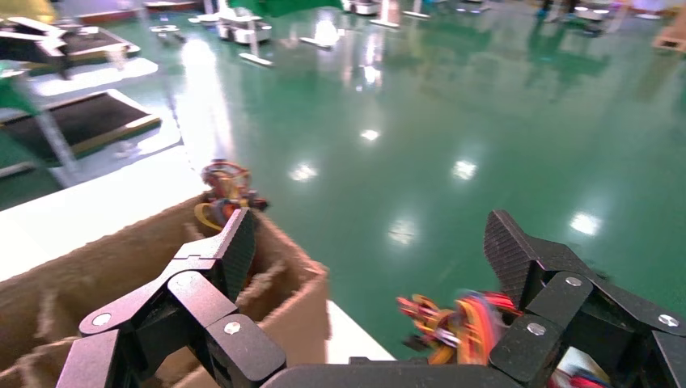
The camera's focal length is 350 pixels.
Checking: how far is the spot at pixel (24, 318) from my camera right now? Measure in mm. Leave out the unit. -> 443
What depth does the camera see the spot at pixel (268, 243) at? Measure in mm. Leave out the unit. -> 491
I'm trying to tell which is farther from the camera, the spot at pixel (26, 333) or the spot at pixel (164, 180). -> spot at pixel (164, 180)
How much distance separates the camera from the spot at pixel (459, 316)? Measure in mm. Leave out the unit. -> 281
How far away from the viewer does the spot at pixel (55, 222) sit? Measure in mm. Leave out the unit. -> 885
distance from camera to the spot at pixel (129, 186)? Measure in mm. Leave out the unit. -> 1012
What's the as-the-crow-flies distance from the spot at pixel (24, 318) to the spot at pixel (459, 316)? Measure in mm. Leave out the unit. -> 527
